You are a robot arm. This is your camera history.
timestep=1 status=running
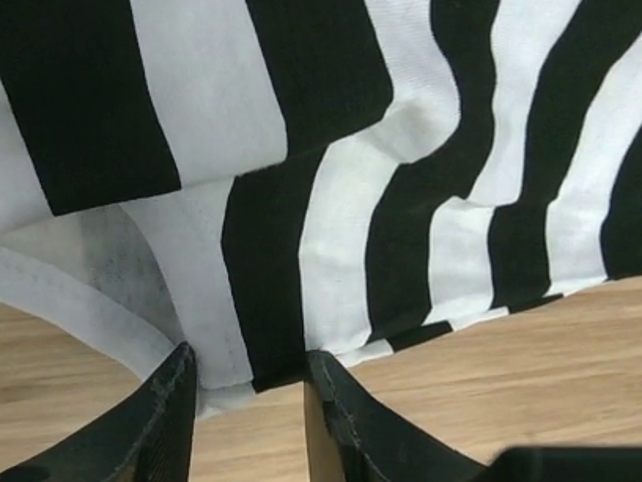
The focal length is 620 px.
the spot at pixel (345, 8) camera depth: 10 centimeters
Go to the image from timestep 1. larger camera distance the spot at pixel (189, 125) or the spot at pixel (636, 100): The spot at pixel (636, 100)
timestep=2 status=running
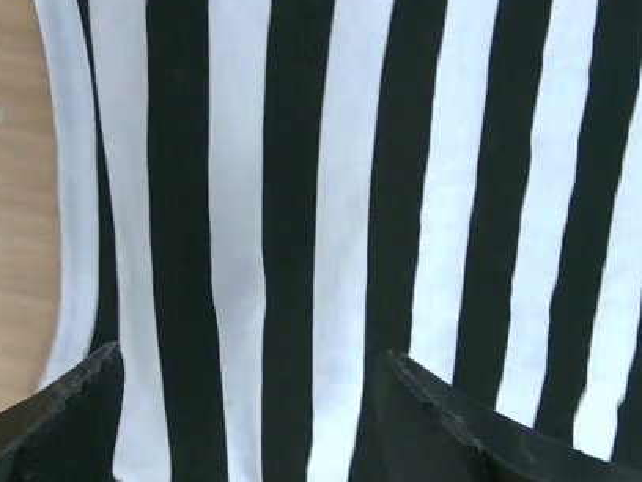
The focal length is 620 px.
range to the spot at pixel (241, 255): 21 centimeters
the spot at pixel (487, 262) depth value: 23 centimeters
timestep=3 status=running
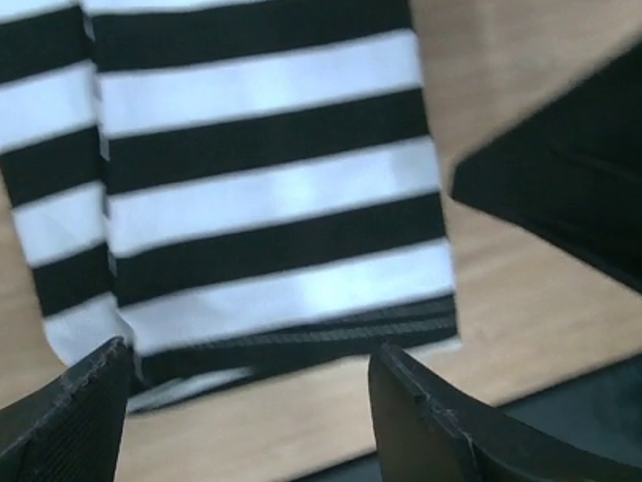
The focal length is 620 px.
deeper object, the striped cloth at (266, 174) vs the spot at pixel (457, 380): The spot at pixel (457, 380)
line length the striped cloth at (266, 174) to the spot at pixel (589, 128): 11 centimeters
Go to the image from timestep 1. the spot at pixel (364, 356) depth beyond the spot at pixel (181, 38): 7 centimeters
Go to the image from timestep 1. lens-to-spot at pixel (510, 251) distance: 17 centimeters
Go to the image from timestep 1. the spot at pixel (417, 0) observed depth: 11 centimeters
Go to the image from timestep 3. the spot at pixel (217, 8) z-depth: 21 centimeters
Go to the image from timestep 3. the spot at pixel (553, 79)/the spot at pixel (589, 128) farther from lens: The spot at pixel (553, 79)
